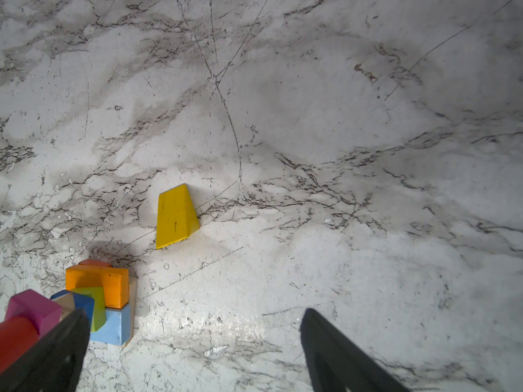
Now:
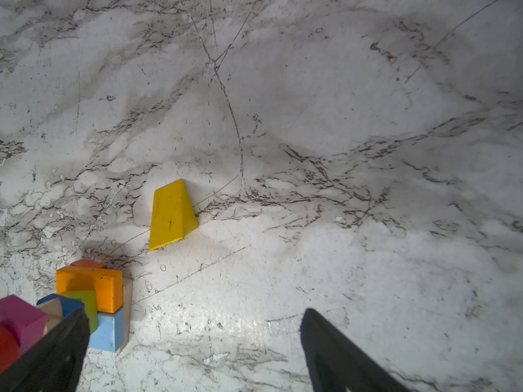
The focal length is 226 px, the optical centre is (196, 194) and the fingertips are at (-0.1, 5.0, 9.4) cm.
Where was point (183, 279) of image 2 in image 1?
[185, 277]
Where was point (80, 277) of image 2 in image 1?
[89, 275]
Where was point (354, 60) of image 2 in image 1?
[340, 79]
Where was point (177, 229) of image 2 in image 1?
[182, 230]
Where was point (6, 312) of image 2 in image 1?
[26, 303]
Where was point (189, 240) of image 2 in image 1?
[192, 240]
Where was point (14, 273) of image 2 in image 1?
[22, 273]
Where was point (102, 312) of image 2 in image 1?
[110, 307]
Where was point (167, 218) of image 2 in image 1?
[172, 219]
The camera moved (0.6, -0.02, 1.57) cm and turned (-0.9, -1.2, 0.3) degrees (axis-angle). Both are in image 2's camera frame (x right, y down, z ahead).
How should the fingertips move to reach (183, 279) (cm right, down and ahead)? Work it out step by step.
Match in image 1: (185, 277)
Lens distortion: small
Without the rotation = (185, 277) rotated by (0.9, 1.2, -0.3) degrees = (190, 273)
Disparity in x = 190 - 183 = 7 px, too small to triangulate
Estimated depth ≈ 19.7 cm
Right of the camera ≈ -1.1 cm
Down from the camera ≈ 7.0 cm
From the fingertips = (right, down, depth) - fingertips = (-1.1, 7.0, 19.7) - (-0.1, 5.0, 9.4) = (-1.0, 2.0, 10.3) cm
Is that point where the fingertips would close? no
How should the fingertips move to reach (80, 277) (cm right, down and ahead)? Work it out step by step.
Match in image 1: (89, 275)
Lens distortion: small
Without the rotation = (89, 275) rotated by (0.9, 1.2, -0.3) degrees = (96, 271)
Disparity in x = 96 - 80 = 16 px
Pixels from centre = 96 - 196 = -100 px
Depth = (focal length · move right - pixels from centre · move ahead) / disparity = (226 · 0.6 - (-100) · 1.57) / 16 = (135.6 - (-157)) / 16 = 292.6 / 16 = 18.3 cm
Right of the camera ≈ -9.3 cm
Down from the camera ≈ 6.4 cm
From the fingertips = (right, down, depth) - fingertips = (-9.3, 6.4, 18.3) - (-0.1, 5.0, 9.4) = (-9.2, 1.4, 8.9) cm
Is that point where the fingertips would close? no
